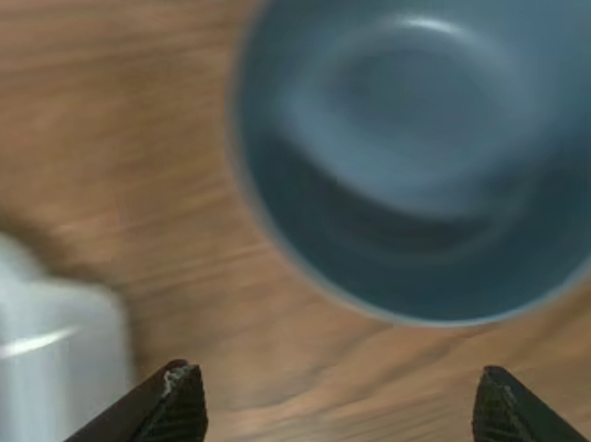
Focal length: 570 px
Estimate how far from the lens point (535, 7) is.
0.247 m
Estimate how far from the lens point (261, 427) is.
0.274 m
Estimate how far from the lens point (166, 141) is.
0.283 m
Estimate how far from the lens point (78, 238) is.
0.280 m
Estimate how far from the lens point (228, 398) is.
0.275 m
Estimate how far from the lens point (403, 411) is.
0.274 m
